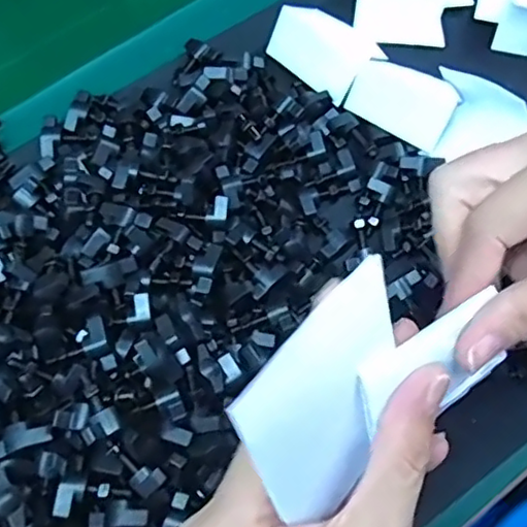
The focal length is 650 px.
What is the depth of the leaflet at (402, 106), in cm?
38.6
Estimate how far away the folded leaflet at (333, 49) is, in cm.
39.4
